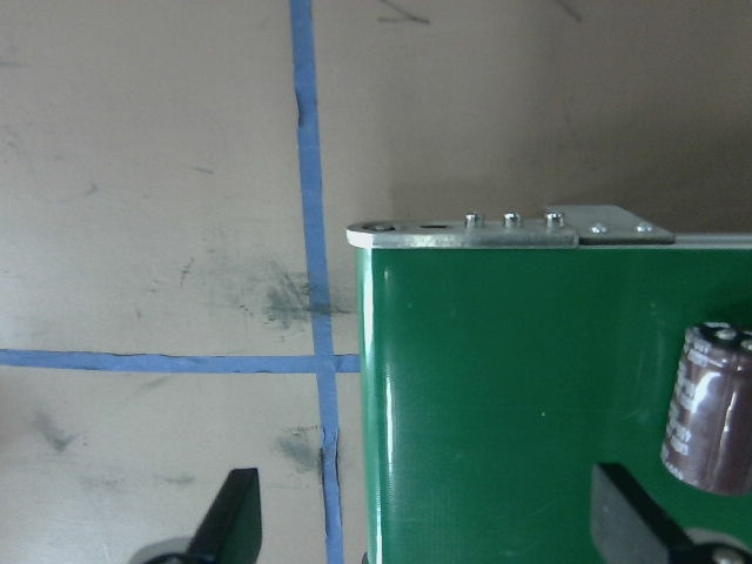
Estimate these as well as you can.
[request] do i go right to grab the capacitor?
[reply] yep
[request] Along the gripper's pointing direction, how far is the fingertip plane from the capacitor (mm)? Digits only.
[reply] 27
